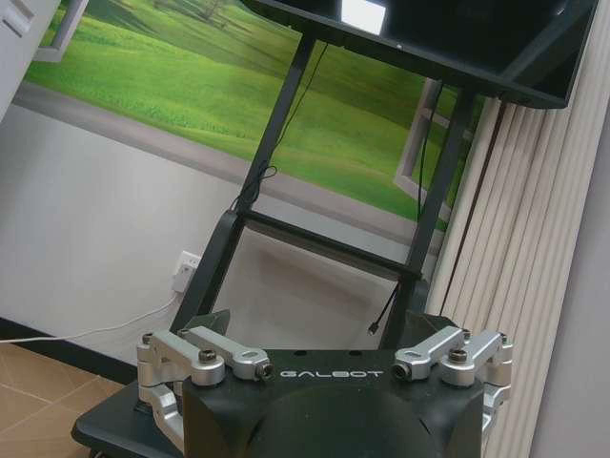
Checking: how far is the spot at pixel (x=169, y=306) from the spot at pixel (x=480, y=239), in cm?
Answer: 96.2
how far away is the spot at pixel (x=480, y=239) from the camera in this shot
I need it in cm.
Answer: 109.0
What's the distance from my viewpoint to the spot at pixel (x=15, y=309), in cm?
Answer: 114.0
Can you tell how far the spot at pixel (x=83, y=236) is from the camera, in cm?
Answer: 117.3
